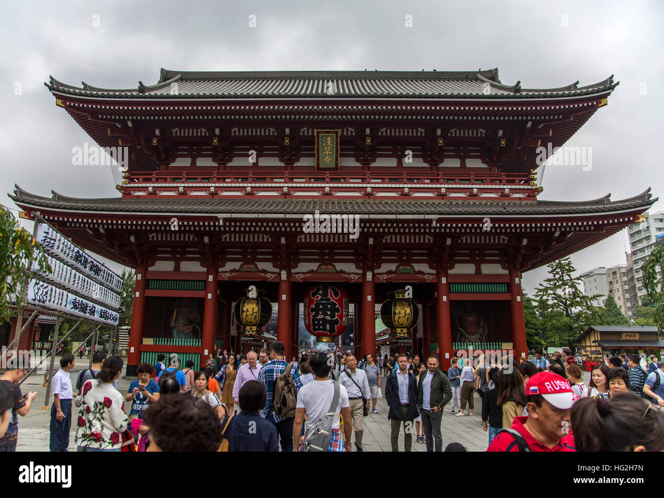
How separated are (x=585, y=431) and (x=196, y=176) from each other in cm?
1704

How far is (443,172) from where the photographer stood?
16.6 m

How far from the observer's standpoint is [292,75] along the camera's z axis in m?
24.7

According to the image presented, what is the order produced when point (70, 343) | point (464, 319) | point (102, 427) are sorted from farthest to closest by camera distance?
point (70, 343) → point (464, 319) → point (102, 427)

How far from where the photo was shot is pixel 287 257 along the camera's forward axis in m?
15.4

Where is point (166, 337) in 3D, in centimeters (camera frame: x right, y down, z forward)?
(-695, 373, 1590)

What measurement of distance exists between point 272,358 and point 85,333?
52.1m

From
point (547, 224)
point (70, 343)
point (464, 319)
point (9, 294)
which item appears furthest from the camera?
point (70, 343)

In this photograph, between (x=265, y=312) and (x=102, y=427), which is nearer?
(x=102, y=427)

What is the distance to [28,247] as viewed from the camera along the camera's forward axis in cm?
612

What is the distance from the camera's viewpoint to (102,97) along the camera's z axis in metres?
15.0

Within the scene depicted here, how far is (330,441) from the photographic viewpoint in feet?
14.9

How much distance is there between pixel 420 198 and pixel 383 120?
3.58 metres

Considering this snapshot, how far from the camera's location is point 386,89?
2140 centimetres

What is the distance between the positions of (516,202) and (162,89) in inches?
756

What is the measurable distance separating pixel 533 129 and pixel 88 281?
17.9 m

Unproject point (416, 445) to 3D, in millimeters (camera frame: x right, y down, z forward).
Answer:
(1775, 4099, 7930)

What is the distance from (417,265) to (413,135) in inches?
229

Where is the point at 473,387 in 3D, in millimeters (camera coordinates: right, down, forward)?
(4401, 4311, 11829)

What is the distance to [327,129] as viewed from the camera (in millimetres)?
16546

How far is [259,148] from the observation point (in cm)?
1732

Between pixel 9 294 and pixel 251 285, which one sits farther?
pixel 251 285

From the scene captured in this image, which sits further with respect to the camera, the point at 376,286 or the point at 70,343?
the point at 70,343
